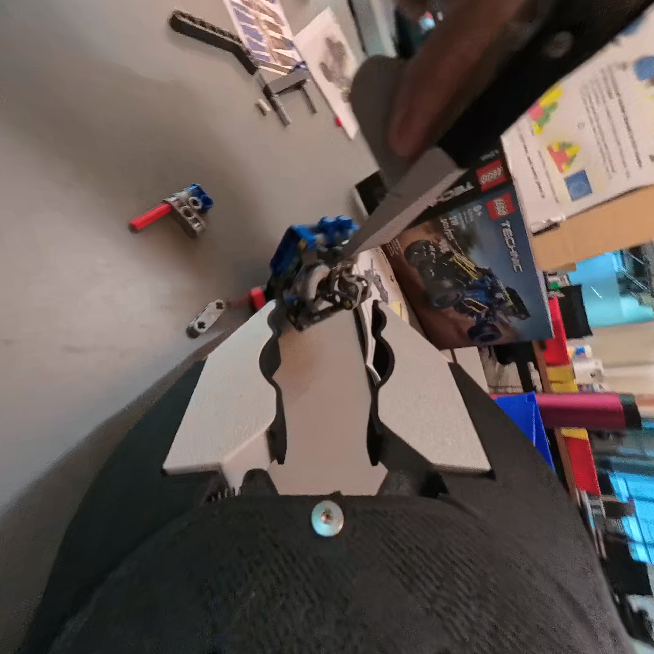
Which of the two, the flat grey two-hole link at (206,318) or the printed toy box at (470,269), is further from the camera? printed toy box
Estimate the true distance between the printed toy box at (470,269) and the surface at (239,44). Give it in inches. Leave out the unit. 11.4
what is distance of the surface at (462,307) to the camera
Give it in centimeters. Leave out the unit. 34.5
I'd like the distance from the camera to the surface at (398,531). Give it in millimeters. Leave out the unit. 48
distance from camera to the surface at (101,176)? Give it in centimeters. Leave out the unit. 13.1
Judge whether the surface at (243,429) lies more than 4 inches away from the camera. No
